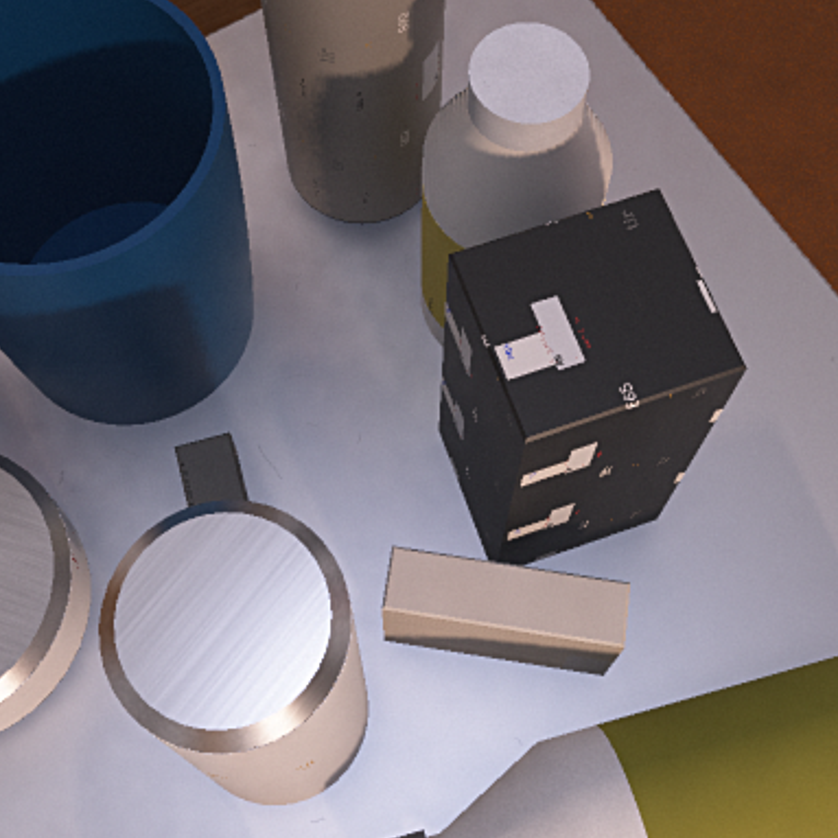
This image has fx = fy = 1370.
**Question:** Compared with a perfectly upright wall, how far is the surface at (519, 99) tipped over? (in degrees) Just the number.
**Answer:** 90

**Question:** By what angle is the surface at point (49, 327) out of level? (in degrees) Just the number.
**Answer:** 88

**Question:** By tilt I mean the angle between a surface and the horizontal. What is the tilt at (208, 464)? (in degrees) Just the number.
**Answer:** 0

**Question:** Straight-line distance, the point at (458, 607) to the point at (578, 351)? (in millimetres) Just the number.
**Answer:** 95

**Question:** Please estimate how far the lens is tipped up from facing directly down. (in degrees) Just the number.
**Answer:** 20

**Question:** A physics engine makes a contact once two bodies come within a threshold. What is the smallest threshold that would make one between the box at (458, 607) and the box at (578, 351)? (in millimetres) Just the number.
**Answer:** 7

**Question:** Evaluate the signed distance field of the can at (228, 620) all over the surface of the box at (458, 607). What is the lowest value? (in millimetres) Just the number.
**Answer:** 11

